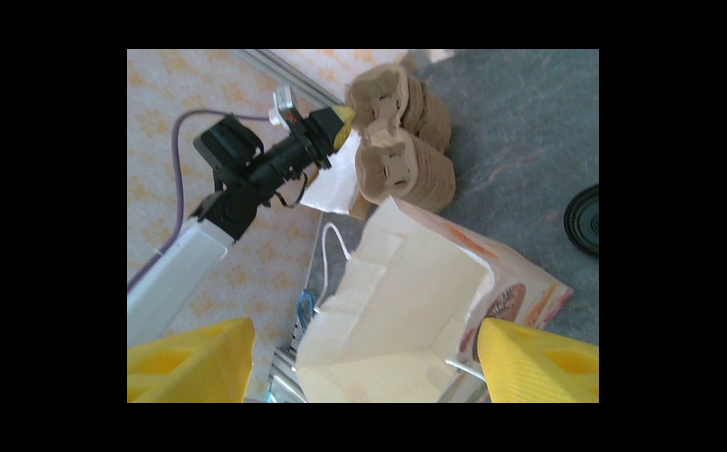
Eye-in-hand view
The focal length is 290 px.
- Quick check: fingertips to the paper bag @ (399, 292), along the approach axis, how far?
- about 20.3 centimeters
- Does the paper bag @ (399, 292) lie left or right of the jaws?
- right
